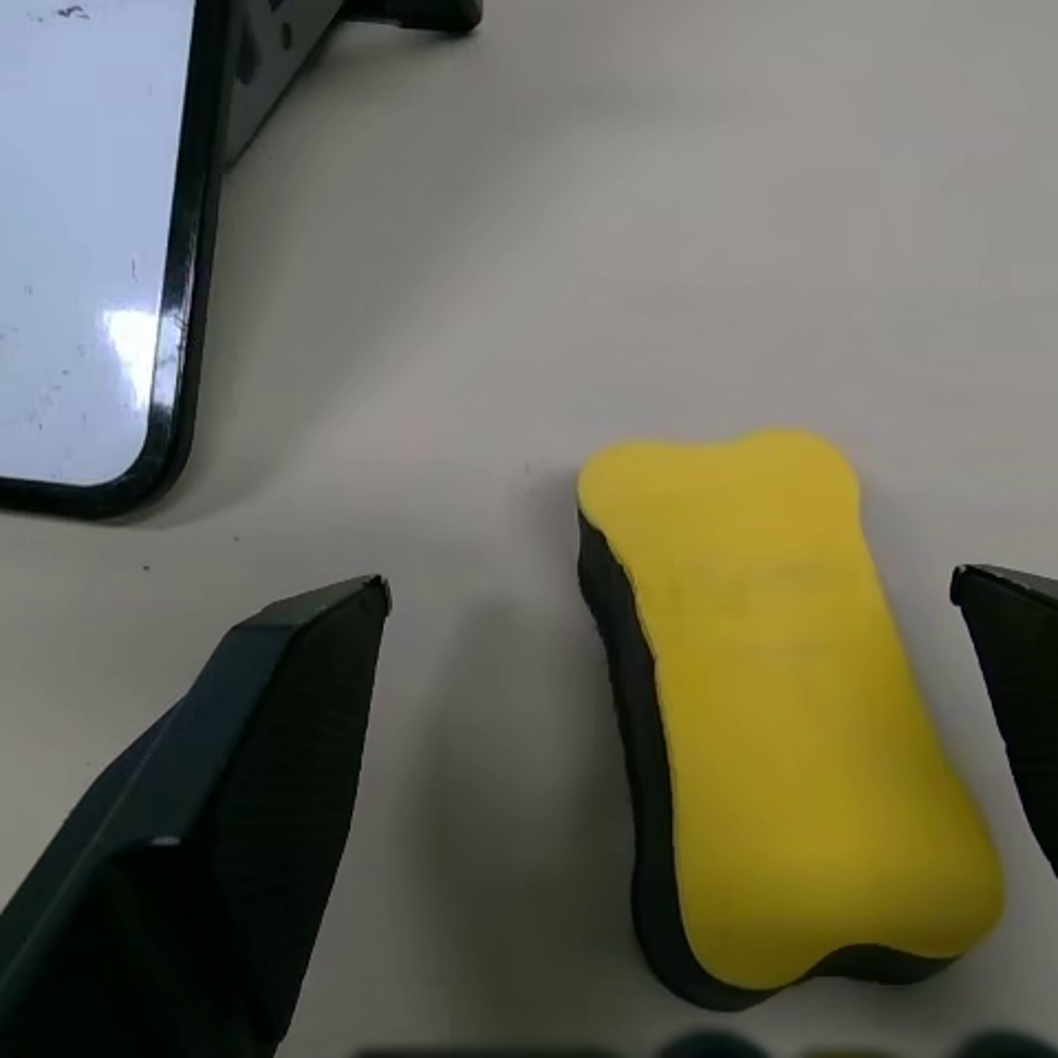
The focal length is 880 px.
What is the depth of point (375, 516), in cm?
12.6
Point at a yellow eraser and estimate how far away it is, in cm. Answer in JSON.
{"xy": [814, 843], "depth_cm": 8.9}
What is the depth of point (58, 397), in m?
0.12
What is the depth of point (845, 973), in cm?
9.7
